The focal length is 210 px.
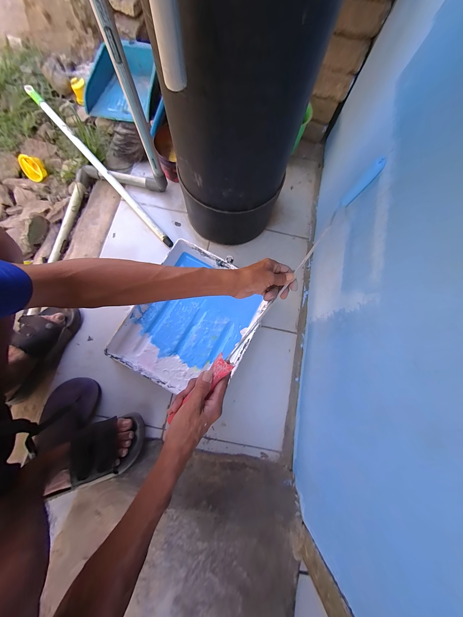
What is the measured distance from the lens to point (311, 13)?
0.691ft

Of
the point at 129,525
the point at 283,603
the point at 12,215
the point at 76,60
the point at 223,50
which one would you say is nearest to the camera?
the point at 223,50

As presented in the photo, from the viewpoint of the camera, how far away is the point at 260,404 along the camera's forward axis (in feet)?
1.754

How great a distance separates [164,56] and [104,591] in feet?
1.949

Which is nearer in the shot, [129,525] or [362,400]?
[129,525]

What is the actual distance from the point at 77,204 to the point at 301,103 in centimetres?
66.8

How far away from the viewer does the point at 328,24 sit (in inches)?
8.92

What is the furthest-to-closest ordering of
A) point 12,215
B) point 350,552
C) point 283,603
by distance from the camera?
point 12,215, point 283,603, point 350,552

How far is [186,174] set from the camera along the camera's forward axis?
0.436m

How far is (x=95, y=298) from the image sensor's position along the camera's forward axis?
29.3 cm

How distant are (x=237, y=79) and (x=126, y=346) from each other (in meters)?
0.523

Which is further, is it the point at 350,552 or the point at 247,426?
the point at 247,426

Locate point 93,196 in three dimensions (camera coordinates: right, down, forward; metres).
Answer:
(-0.437, -0.357, 0.653)

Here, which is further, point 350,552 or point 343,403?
point 343,403

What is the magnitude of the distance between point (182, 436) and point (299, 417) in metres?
0.349

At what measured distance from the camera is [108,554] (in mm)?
262

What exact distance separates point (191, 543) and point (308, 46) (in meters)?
0.773

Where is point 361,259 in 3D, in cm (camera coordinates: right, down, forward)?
(24.1, -9.1, 38.2)

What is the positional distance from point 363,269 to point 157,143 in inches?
31.14

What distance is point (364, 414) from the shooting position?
44.7 centimetres

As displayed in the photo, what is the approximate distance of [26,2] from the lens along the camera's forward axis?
718mm

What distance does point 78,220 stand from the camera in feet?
2.098

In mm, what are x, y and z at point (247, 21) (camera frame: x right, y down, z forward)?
(17, -298, 213)
